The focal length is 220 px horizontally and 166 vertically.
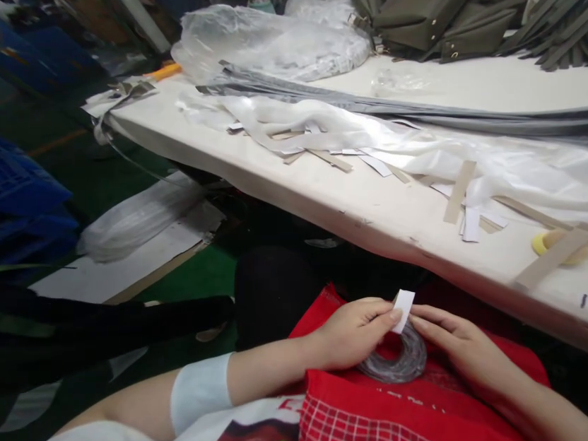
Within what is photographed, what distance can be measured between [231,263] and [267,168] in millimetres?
855

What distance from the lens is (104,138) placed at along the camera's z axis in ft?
2.726

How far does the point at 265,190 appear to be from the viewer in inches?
20.67

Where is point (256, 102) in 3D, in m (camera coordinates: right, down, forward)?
(-0.084, -0.375, 0.554)

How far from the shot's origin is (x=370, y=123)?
42.8 centimetres

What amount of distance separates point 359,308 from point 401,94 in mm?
643

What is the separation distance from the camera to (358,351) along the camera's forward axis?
219 millimetres

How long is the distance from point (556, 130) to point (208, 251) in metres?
1.379

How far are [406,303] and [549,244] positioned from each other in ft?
0.738

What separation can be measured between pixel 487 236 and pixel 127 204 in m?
1.555

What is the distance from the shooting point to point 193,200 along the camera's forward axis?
1438 mm

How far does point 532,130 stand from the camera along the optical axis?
0.344 metres

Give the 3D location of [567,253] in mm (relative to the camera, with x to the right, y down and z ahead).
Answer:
(354, 59, 225)

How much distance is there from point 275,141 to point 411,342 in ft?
1.657

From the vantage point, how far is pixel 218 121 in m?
0.606

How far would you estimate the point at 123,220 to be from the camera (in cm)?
133.9

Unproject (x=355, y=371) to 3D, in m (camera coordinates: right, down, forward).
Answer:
(0.070, 0.227, 0.246)

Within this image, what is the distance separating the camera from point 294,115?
476mm
